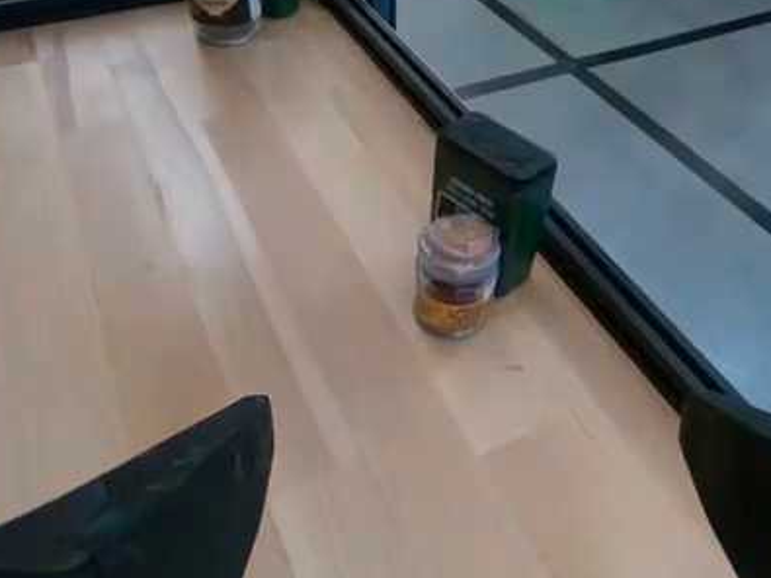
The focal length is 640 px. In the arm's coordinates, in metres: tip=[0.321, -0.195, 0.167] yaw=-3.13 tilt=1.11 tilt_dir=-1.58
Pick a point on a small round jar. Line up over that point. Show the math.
Small round jar: pixel (457, 280)
Where the gripper would land: below the image
Offset right in the image ≈ 0.017 m
Offset up in the image ≈ 0.161 m
Image right, in the arm's axes = (cos(yaw), sin(yaw)) = (cos(-3.13), sin(-3.13)) = (-1.000, -0.012)
Image up, in the arm's axes = (-sin(yaw), cos(yaw)) = (0.012, -1.000)
Move = offset right × image right + offset up × image up = 0.017 × (-1.000, -0.012) + 0.161 × (0.012, -1.000) = (-0.015, -0.161) m
Goal = tip + move = (0.321, -0.195) + (-0.015, -0.161) = (0.306, -0.356) m
Distance to move = √((-0.015)² + (-0.161)²) = 0.162 m
Lined up before moving (within 0.02 m)? 0.162 ≥ 0.02, so no
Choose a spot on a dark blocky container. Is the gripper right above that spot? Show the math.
Dark blocky container: pixel (494, 204)
Where the gripper would land: below the image
Offset right in the image ≈ 0.035 m
Offset up in the image ≈ 0.195 m
Image right, in the arm's axes = (cos(yaw), sin(yaw)) = (cos(-3.13), sin(-3.13)) = (-1.000, -0.012)
Image up, in the arm's axes = (-sin(yaw), cos(yaw)) = (0.012, -1.000)
Move = offset right × image right + offset up × image up = 0.035 × (-1.000, -0.012) + 0.195 × (0.012, -1.000) = (-0.033, -0.195) m
Goal = tip + move = (0.321, -0.195) + (-0.033, -0.195) = (0.288, -0.390) m
Distance to move = √((-0.033)² + (-0.195)²) = 0.198 m
Lined up (within 0.02 m)? 0.198 ≥ 0.02, so no
